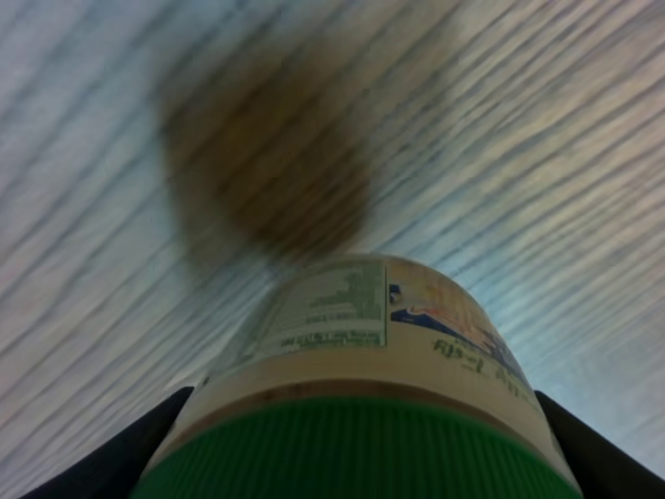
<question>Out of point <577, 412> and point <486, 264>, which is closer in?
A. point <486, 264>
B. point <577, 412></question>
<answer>A. point <486, 264></answer>
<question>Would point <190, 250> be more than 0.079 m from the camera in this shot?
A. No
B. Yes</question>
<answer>B. Yes</answer>
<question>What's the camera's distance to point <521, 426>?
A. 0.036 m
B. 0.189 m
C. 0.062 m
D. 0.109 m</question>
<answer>C. 0.062 m</answer>
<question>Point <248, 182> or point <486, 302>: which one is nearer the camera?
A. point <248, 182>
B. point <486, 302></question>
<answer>A. point <248, 182></answer>
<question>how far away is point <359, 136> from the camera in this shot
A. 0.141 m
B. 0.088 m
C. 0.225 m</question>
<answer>A. 0.141 m</answer>
